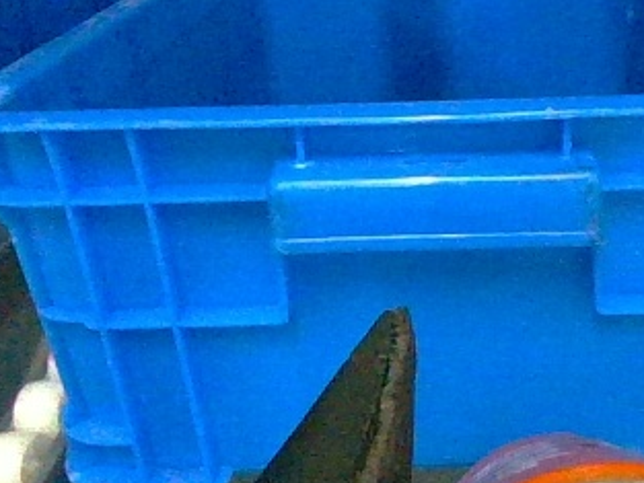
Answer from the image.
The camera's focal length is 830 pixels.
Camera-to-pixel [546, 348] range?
Looks like 11.2 inches.
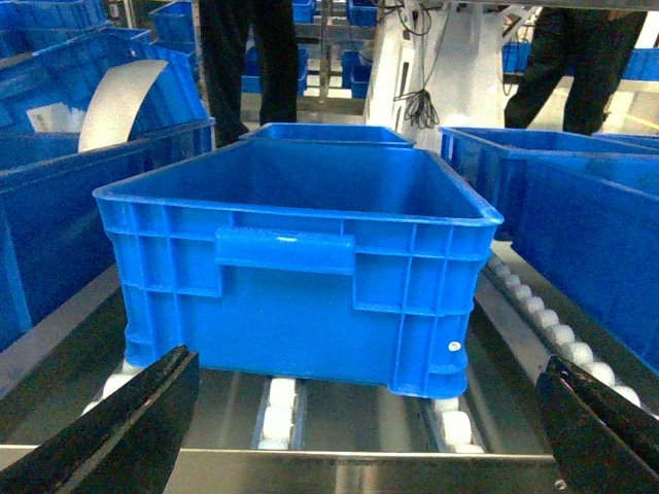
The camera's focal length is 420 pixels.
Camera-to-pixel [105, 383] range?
Looks like 14.4 inches.
